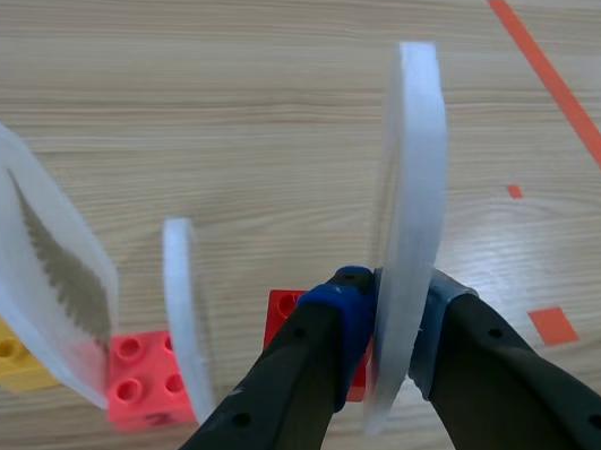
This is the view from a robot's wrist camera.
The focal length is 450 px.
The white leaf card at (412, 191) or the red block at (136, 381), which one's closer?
The white leaf card

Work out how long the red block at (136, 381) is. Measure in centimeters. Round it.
3 cm

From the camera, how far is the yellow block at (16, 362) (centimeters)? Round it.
16 cm

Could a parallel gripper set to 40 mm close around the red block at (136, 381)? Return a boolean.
True

